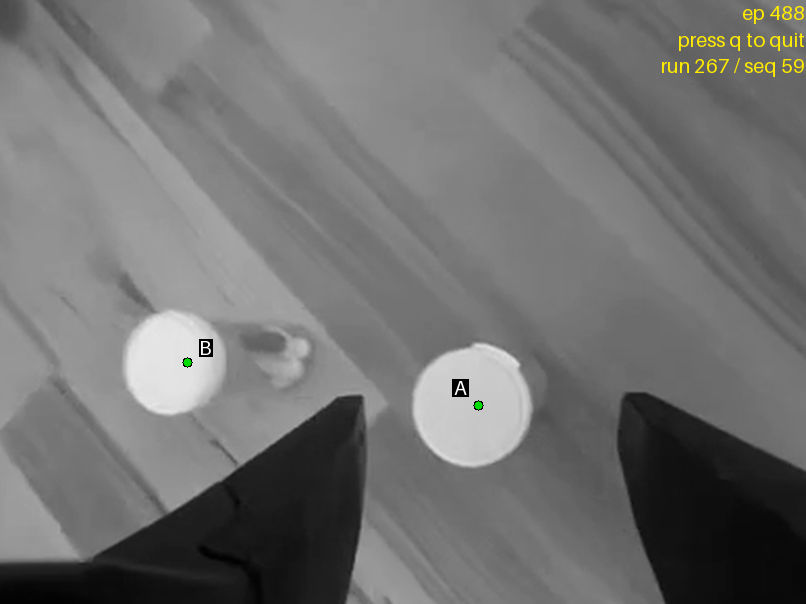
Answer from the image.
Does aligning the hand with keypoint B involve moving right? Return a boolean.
False

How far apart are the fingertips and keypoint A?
From the fingertips, the distance to keypoint A comes to 3.8cm.

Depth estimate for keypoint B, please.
Keypoint B appears at a camera distance of 17.1cm.

